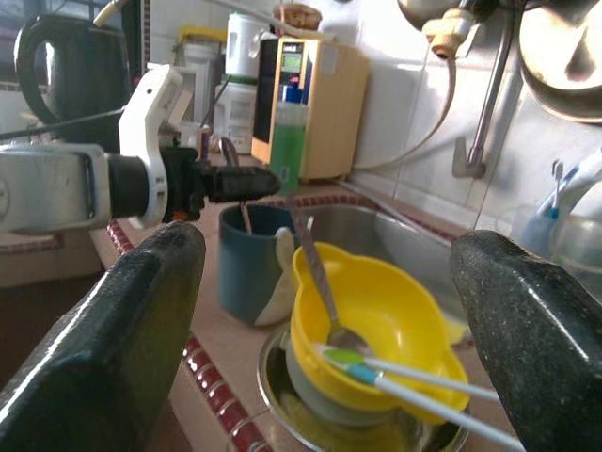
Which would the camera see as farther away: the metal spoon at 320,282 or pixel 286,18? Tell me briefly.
That's pixel 286,18.
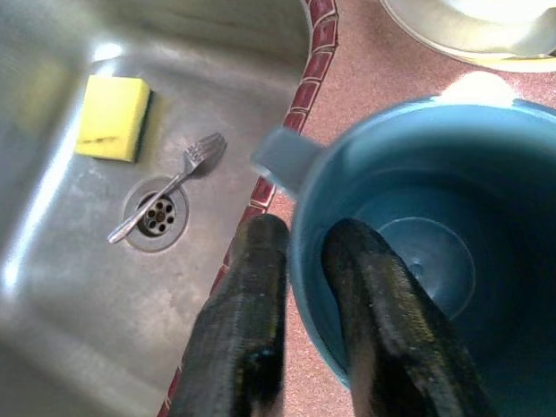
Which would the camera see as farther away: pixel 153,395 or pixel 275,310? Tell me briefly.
That's pixel 153,395.
